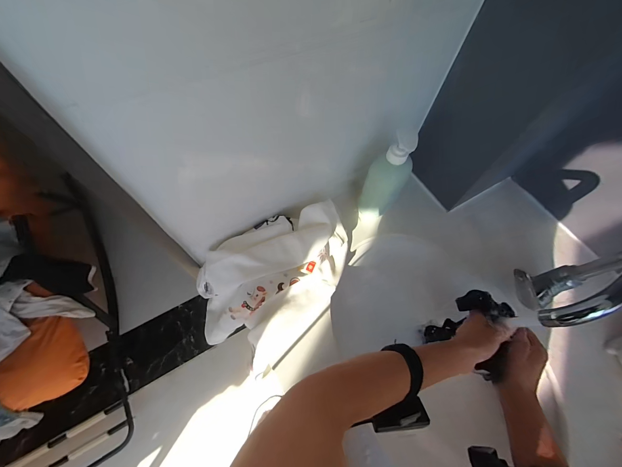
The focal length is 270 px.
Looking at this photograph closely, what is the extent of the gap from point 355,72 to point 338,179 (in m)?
0.24

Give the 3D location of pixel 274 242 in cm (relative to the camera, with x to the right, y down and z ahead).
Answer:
(-7.1, 1.7, 51.6)

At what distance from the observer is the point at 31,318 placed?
91.3 centimetres

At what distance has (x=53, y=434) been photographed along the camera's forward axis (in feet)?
3.62

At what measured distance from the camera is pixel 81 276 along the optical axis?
1099mm

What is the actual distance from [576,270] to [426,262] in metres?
0.26

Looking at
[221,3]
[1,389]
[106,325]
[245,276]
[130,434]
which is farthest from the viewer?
[106,325]

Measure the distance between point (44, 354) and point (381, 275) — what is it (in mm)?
1126

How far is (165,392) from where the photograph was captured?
113.6cm

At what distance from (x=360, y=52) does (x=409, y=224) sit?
0.40m

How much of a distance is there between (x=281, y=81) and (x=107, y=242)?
4.006 feet

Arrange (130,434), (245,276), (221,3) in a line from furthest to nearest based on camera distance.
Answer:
(130,434)
(221,3)
(245,276)

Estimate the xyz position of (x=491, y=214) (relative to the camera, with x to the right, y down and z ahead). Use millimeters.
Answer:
(473, -49, 704)

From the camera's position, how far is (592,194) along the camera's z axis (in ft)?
1.97

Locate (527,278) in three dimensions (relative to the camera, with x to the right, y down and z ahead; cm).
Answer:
(36.0, 7.6, 44.7)

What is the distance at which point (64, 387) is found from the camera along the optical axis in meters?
0.91

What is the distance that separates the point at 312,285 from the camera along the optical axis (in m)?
0.52

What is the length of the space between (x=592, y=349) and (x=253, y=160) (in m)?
0.81

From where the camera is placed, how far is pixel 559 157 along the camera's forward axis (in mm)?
582

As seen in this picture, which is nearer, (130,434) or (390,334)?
(390,334)

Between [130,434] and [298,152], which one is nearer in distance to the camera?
[298,152]

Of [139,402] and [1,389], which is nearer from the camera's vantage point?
[1,389]

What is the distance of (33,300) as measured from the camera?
0.94 m
